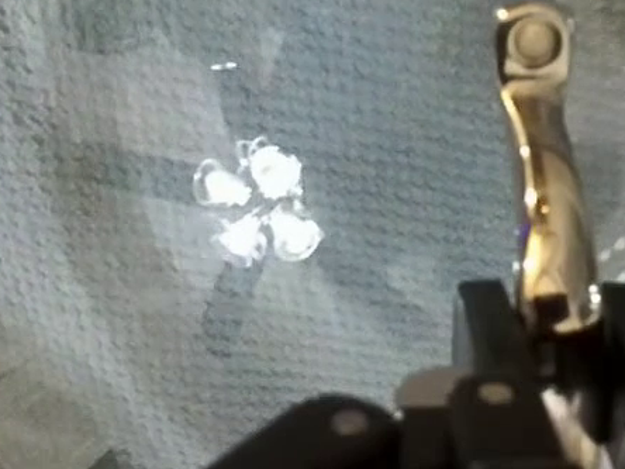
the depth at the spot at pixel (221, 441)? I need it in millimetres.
I'd say 316 mm.
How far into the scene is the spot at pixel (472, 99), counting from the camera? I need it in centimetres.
I'd say 28.3 cm.
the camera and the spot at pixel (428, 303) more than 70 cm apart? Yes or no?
No.
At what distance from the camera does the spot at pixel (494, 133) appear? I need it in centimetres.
Estimated at 28.6 cm.
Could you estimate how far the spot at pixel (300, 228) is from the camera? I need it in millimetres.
Its depth is about 296 mm.
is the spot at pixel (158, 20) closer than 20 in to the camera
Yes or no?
Yes.
